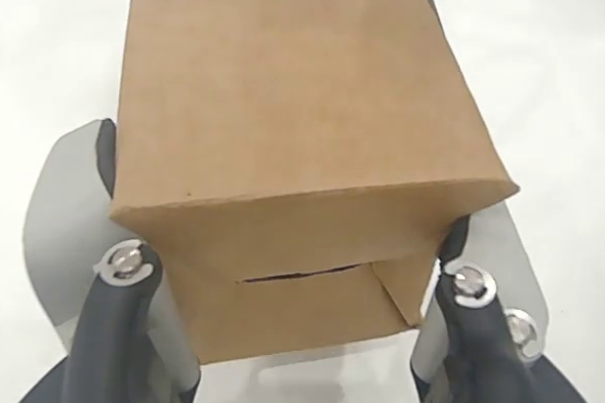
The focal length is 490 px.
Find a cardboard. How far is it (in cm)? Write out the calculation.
Location: (301, 132)
Endpoints: (117, 166), (500, 162)
Apparent size = √((500 − 117)² + (166 − 162)²) = 383 px
Real size ≈ 7.6 cm
Distance = focal length × real size / apparent size = 490 × 7.6 / 383 = 9.7 cm
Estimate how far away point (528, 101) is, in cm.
24.5
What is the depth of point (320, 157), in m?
0.097
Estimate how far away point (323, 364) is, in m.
0.174
